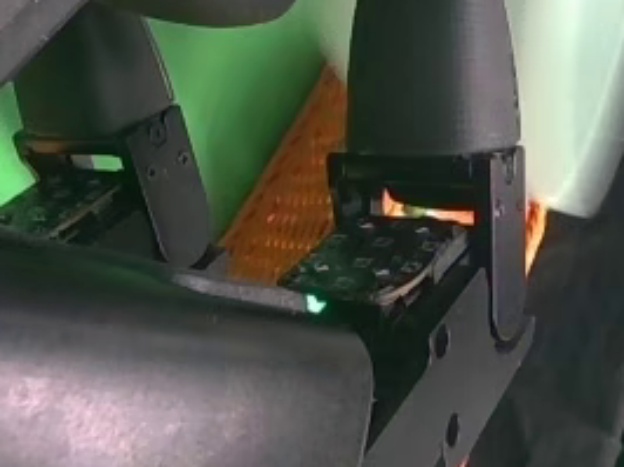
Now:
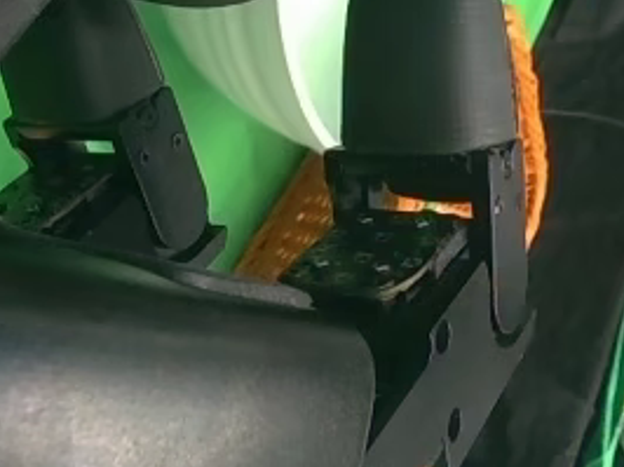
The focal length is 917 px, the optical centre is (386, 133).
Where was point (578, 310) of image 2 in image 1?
[596, 339]
